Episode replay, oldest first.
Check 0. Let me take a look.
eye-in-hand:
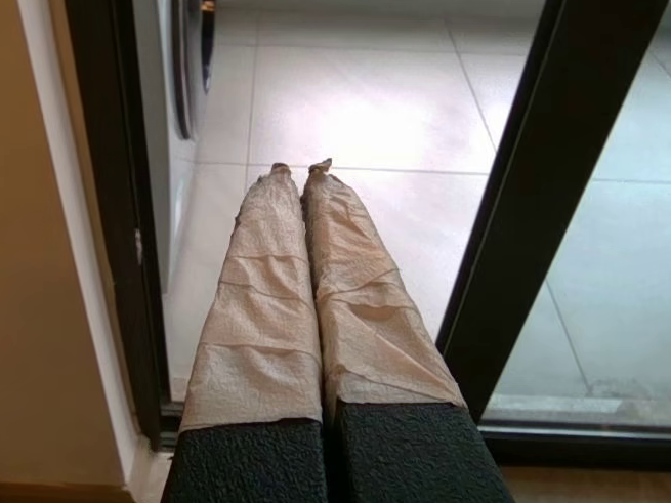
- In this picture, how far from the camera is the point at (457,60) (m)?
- Depth: 2.20 m.
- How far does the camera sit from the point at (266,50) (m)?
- The depth is 2.19 m.
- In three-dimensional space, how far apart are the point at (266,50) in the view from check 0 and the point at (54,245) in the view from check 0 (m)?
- It comes to 1.67 m.
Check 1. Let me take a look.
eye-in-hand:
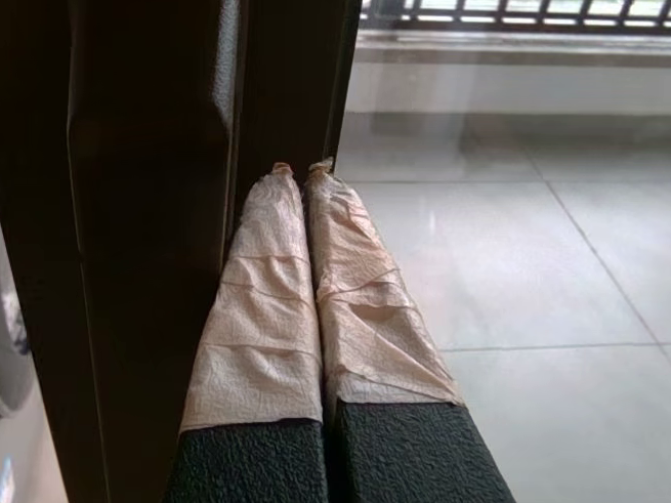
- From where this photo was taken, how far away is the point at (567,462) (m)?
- 1.49 m, roughly.
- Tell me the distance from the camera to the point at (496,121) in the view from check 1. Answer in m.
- The depth is 2.39 m.
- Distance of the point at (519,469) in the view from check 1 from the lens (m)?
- 1.45 m from the camera.
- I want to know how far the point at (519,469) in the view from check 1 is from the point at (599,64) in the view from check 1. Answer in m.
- About 1.46 m.
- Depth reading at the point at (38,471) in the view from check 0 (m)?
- It's roughly 0.99 m from the lens.
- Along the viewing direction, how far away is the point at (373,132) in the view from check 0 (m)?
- 1.92 m, roughly.
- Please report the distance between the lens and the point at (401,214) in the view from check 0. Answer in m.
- I'd say 1.67 m.
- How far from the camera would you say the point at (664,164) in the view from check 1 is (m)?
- Roughly 2.34 m.
